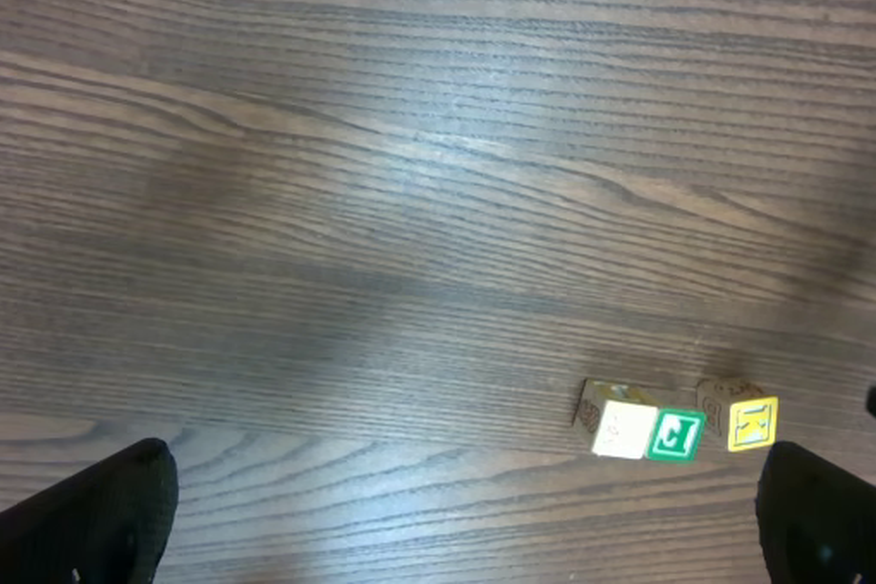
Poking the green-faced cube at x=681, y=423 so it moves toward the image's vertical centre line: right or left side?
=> Right
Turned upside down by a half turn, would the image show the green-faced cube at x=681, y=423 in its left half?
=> Yes
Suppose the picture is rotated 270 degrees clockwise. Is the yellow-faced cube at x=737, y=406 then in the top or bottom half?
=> Top
